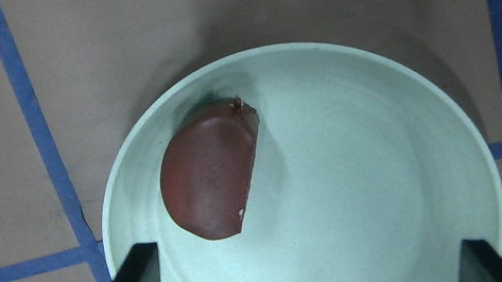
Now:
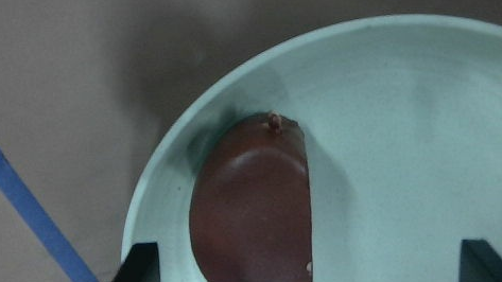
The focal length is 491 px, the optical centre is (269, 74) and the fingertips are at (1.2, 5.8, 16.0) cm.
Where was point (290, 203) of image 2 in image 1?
[236, 161]
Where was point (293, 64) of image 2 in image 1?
[260, 66]
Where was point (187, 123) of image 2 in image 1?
[173, 94]
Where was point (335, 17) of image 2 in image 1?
[297, 37]
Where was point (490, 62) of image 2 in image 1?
[402, 94]
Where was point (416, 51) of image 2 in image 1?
[351, 75]
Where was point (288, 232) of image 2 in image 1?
[231, 183]
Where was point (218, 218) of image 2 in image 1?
[182, 165]
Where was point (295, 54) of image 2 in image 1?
[261, 59]
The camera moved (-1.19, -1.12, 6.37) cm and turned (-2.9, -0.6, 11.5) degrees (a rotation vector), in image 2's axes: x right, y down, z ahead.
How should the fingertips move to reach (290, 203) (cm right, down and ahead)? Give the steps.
In image 1: (236, 161)
Lens distortion: small
Without the rotation = (236, 161) rotated by (2.9, 0.6, -11.5) degrees = (257, 140)
Shift in y = 140 − 203 = -63 px
Pixels from centre = 140 − 74 = 66 px
Depth = (focal length × move down − pixels from centre × move ahead) ÷ shift = (491 × (-1.12) − 66 × 6.37) ÷ (-63) = (-549.92 − 420.42) ÷ (-63) = -970.34 ÷ (-63) = 15.4 cm
Right of the camera = (x − centre x) × depth ÷ focal length = (290 − 269) × 15.4 ÷ 491 = 0.7 cm
Down from the camera = (y − centre y) × depth ÷ focal length = (203 − 74) × 15.4 ÷ 491 = 4.0 cm
From the fingertips = (right, down, depth) − fingertips = (0.7, 4.0, 15.4) − (1.2, 5.8, 16.0) = (-0.5, -1.8, -0.6) cm
If I closed now, would that point be between the fingertips? no
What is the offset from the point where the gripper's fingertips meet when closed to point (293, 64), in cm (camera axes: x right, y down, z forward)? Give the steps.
In image 1: (260, 66)
Lens distortion: small
Without the rotation = (260, 66) rotated by (2.9, 0.6, -11.5) degrees = (261, 43)
Shift in x = 261 − 293 = -32 px
Pixels from centre = 261 − 269 = -8 px
Depth = (focal length × move right − pixels from centre × move ahead) ÷ shift = (491 × (-1.19) − (-8) × 6.37) ÷ (-32) = (-584.29 − (-50.96)) ÷ (-32) = -533.33 ÷ (-32) = 16.7 cm
Right of the camera = (x − centre x) × depth ÷ focal length = (293 − 269) × 16.7 ÷ 491 = 0.8 cm
Down from the camera = (y − centre y) × depth ÷ focal length = (64 − 74) × 16.7 ÷ 491 = -0.3 cm
From the fingertips = (right, down, depth) − fingertips = (0.8, -0.3, 16.7) − (1.2, 5.8, 16.0) = (-0.4, -6.1, 0.7) cm
If I closed now, would that point be between the fingertips? no
